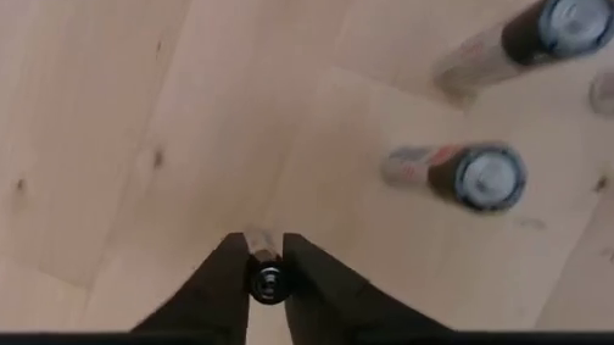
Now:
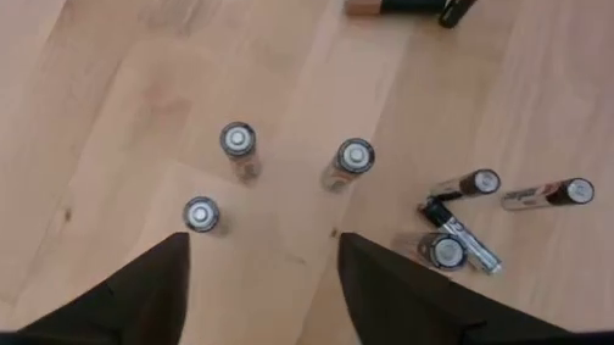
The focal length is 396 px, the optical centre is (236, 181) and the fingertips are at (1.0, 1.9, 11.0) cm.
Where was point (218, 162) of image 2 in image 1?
[414, 67]
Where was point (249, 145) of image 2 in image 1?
[603, 31]
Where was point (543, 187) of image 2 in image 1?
out of view
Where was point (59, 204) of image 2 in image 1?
[142, 141]
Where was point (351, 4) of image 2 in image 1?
out of view
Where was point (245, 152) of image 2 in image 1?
[593, 46]
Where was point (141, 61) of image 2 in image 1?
out of view
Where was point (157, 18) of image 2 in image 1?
out of view
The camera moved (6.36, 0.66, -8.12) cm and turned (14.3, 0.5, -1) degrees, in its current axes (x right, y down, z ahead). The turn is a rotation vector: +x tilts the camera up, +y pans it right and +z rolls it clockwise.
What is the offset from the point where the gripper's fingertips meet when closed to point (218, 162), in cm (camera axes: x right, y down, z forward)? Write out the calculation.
Same point in image 1: (414, 67)
Lens distortion: small
Without the rotation = (414, 67) rotated by (-14.3, -0.5, 1) degrees = (404, 172)
Parallax in x = 404 - 218 = 186 px
Pixels from centre = 404 - 236 = 168 px
Depth = (focal length · move right - pixels from centre · move ahead) / parallax = (396 · 6.36 - 168 · (-8.12)) / 186 = (2518.56 - (-1364.16)) / 186 = 3882.72 / 186 = 20.9 cm
Right of the camera = (x - centre x) · depth / focal length = (218 - 236) · 20.9 / 396 = -0.9 cm
Down from the camera = (y - centre y) · depth / focal length = (162 - 181) · 20.9 / 396 = -1.0 cm
Offset = (right, down, depth) - fingertips = (-0.9, -1.0, 20.9) - (1.0, 1.9, 11.0) = (-1.9, -2.9, 9.9) cm
Would the fingertips close on that exact spot? no
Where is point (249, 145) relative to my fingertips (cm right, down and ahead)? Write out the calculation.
Same point in image 1: (603, 31)
Lens distortion: small
Without the rotation = (603, 31) rotated by (-14.3, -0.5, 1) degrees = (578, 143)
Parallax in x = 578 - 249 = 329 px
Pixels from centre = 578 - 236 = 342 px
Depth = (focal length · move right - pixels from centre · move ahead) / parallax = (396 · 6.36 - 342 · (-8.12)) / 329 = (2518.56 - (-2777.04)) / 329 = 5295.6 / 329 = 16.1 cm
Right of the camera = (x - centre x) · depth / focal length = (249 - 236) · 16.1 / 396 = 0.5 cm
Down from the camera = (y - centre y) · depth / focal length = (145 - 181) · 16.1 / 396 = -1.5 cm
Offset = (right, down, depth) - fingertips = (0.5, -1.5, 16.1) - (1.0, 1.9, 11.0) = (-0.5, -3.4, 5.1) cm
Would the fingertips close on that exact spot? no
